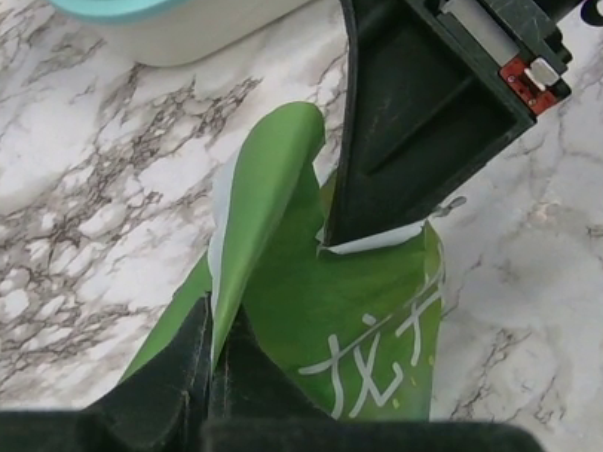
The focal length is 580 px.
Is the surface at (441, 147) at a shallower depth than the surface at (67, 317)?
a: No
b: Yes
b
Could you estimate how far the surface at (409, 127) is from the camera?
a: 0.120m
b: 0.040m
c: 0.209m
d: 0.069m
c
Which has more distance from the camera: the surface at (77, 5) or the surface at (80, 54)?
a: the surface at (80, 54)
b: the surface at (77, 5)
a
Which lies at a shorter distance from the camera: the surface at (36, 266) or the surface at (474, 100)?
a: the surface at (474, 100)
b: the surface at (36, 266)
a
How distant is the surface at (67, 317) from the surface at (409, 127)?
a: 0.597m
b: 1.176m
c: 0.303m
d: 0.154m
c
